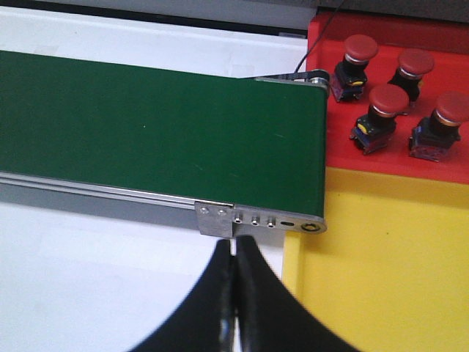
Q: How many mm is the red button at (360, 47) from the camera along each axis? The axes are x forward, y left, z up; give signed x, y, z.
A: (398, -141, 132)
